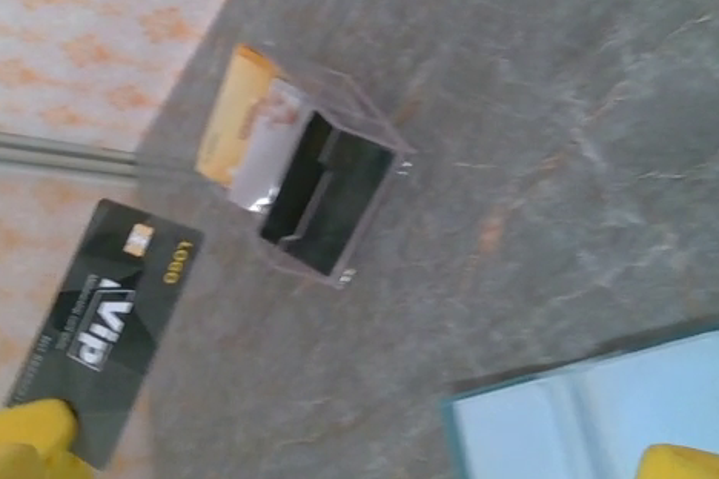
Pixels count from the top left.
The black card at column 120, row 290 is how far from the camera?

About 21.1cm from the camera.

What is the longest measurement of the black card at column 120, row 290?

Maybe 7.1cm.

